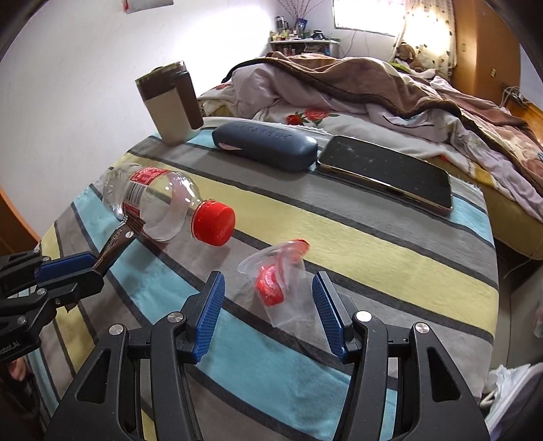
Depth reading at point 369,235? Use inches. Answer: 6.0 inches
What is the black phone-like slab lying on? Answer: A striped cloth.
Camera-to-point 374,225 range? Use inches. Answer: 6.2 inches
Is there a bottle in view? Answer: Yes, a clear plastic bottle is lying on its side.
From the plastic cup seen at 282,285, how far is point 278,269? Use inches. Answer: 0.4 inches
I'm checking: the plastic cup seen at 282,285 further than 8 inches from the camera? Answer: no
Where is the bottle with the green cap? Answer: The bottle's cap is red, not green.
